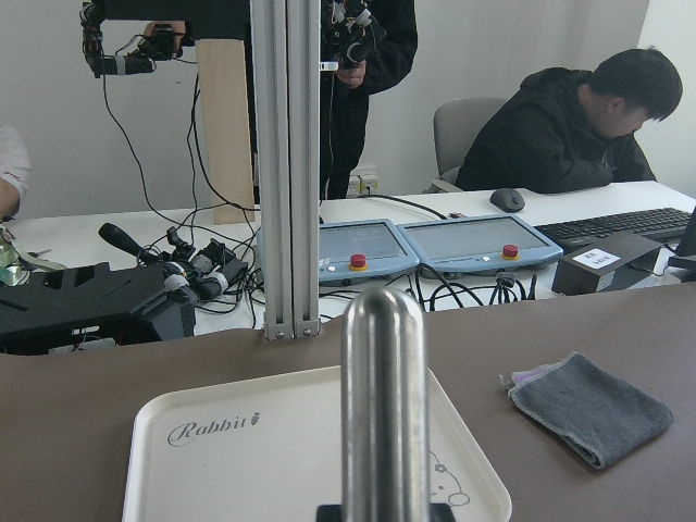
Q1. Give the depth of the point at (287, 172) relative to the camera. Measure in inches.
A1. 20.5 inches

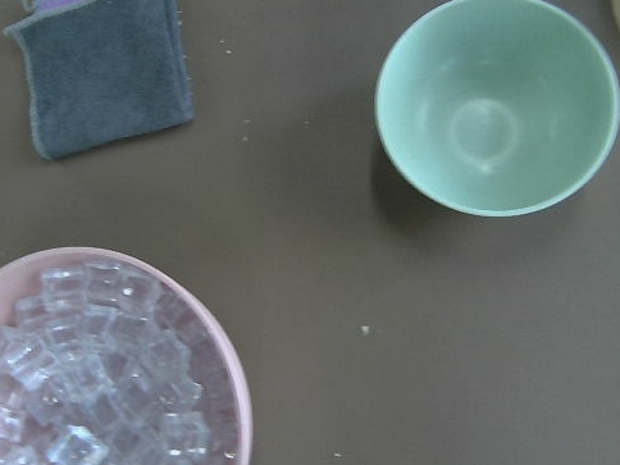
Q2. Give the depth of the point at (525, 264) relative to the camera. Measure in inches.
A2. 15.0 inches

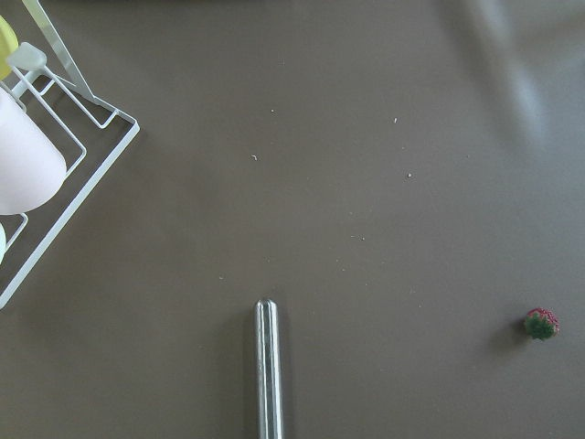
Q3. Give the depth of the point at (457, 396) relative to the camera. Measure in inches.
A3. 16.6 inches

